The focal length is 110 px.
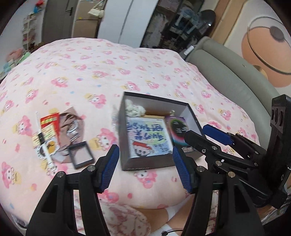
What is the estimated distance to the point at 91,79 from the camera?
0.509 m

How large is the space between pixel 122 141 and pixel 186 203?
0.318m

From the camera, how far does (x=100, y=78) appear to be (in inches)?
21.06

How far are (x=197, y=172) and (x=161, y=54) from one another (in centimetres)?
127.9

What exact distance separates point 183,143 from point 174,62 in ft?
2.889

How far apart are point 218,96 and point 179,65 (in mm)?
492

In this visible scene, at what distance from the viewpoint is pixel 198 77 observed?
0.852m

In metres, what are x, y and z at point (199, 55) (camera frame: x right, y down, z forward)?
(0.713, -0.805, 1.135)

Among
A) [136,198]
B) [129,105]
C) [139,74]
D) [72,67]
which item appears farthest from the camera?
[139,74]

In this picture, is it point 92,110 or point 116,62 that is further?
point 116,62

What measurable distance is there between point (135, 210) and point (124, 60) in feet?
2.919

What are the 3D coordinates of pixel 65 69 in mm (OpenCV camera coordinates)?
(-443, -279, 468)

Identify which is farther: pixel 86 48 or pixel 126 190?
pixel 86 48

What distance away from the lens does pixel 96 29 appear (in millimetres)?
1297

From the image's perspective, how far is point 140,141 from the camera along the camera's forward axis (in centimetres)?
35.0

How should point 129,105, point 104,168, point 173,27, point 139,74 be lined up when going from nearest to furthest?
point 104,168, point 129,105, point 139,74, point 173,27

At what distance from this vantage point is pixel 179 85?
30.66 inches

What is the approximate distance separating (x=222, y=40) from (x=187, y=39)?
898mm

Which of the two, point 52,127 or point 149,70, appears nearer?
point 52,127

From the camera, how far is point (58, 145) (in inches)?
10.10

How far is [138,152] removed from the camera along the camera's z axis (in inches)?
12.65

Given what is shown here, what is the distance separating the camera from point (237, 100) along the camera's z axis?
2.352ft

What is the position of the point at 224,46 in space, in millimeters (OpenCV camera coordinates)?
(1007, -906, 897)
